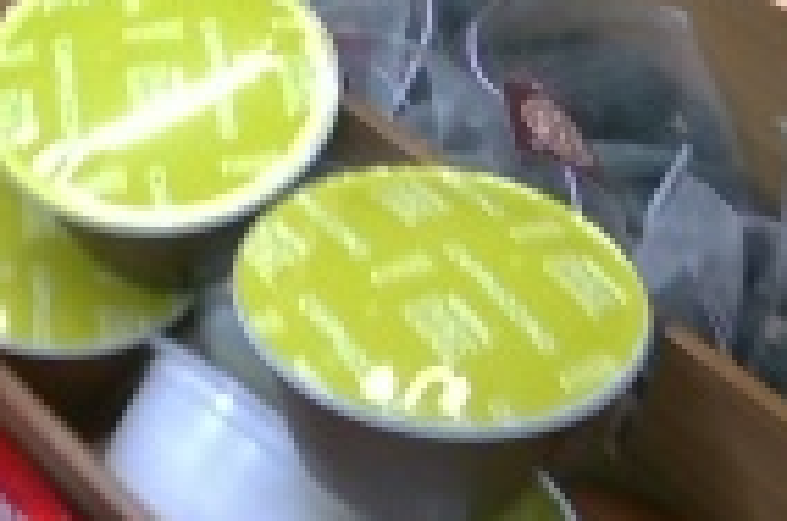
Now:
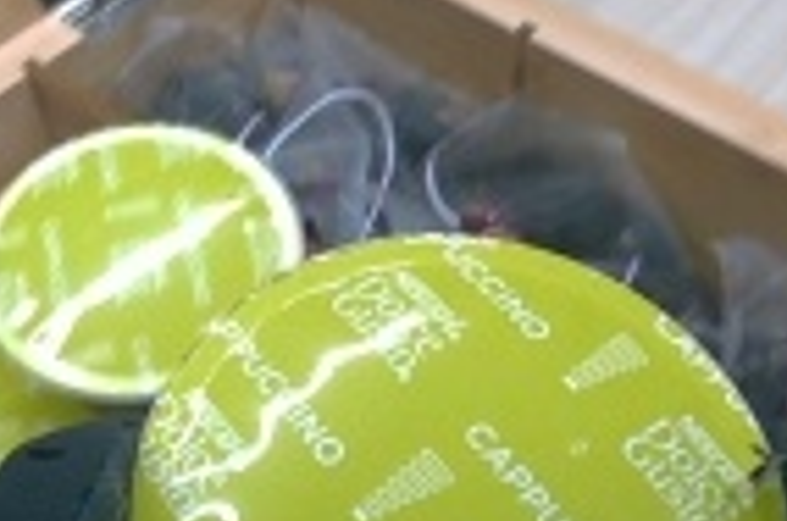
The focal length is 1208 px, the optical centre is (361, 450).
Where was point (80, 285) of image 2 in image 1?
[93, 109]
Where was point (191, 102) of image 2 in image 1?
out of view
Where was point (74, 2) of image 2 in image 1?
out of view
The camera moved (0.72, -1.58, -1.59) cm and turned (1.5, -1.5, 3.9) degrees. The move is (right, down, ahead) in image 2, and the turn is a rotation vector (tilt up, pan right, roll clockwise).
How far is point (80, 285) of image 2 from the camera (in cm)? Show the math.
Same point in image 1: (93, 109)
Lens distortion: small
Without the rotation = (93, 109) rotated by (-1.5, 1.5, -3.9) degrees = (107, 162)
Shift in y = 162 − 285 = -123 px
Pixels from centre = 162 − 450 = -288 px
Depth = (focal length × move down − pixels from centre × move ahead) / shift = (1208 × (-1.58) − (-288) × (-1.59)) / (-123) = (-1908.64 − 457.92) / (-123) = -2366.56 / (-123) = 19.2 cm
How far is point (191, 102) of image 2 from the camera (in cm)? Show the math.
Same point in image 1: out of view, so can't triangulate
Depth ≈ 24.9 cm
